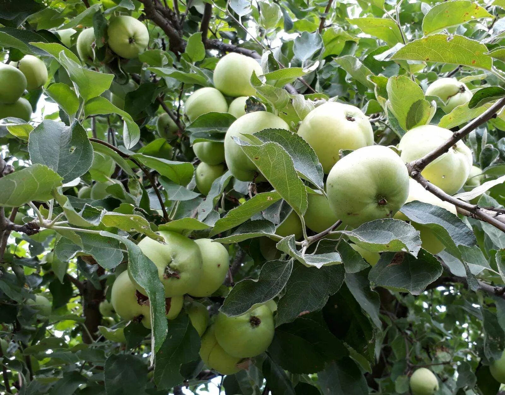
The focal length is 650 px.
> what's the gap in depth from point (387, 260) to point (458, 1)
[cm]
9.4
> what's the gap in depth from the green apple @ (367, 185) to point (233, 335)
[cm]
15.1
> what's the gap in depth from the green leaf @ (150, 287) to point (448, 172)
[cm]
9.5
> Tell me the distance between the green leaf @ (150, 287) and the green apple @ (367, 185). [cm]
19.7
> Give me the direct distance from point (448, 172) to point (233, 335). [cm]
27.7
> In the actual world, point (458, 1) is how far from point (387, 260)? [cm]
29.9
